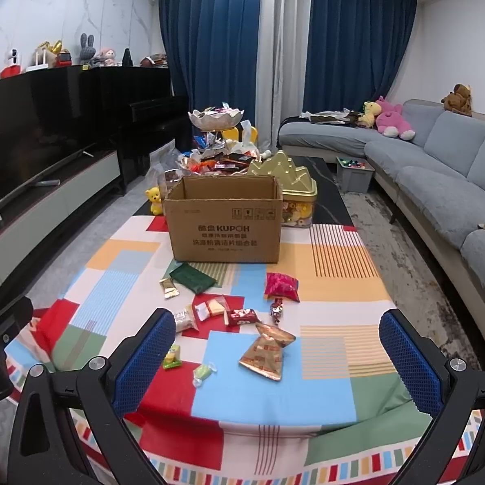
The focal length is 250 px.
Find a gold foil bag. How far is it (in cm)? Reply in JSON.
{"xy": [263, 357], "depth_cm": 33.0}
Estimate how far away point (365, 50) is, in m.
2.166
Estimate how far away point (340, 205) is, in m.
0.819
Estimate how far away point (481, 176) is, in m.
1.199
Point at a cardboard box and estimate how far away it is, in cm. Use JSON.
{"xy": [223, 218], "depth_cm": 47.7}
